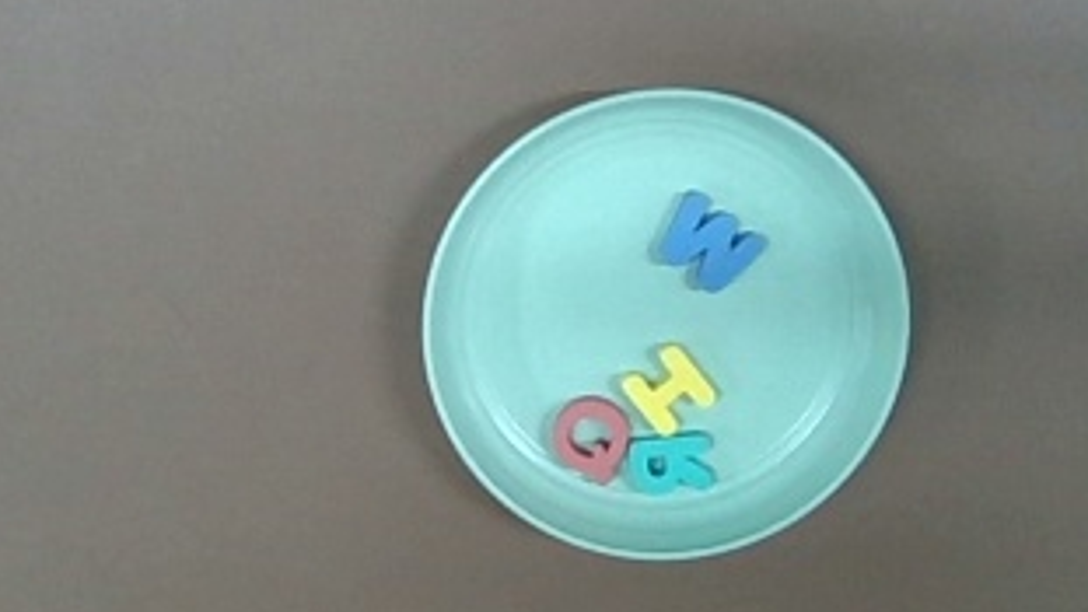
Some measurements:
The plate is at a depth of 58.1cm.
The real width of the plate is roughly 20.0cm.
